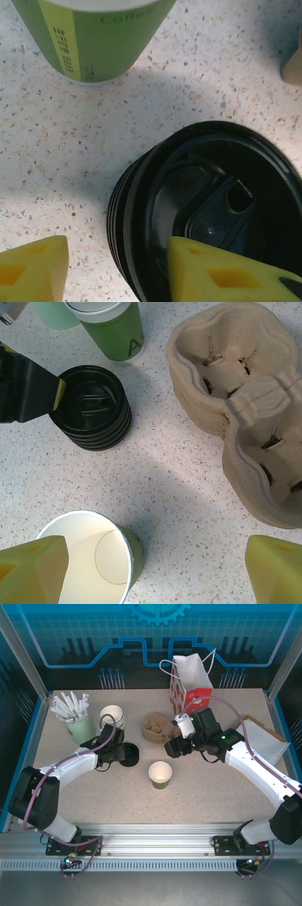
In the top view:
Tell me if the tool tip is pointed at the top lid at (233, 207) with no more than 0.038 metres of miss. no
After going 0.02 metres forward, am I still short of the top lid at (233, 207)? yes
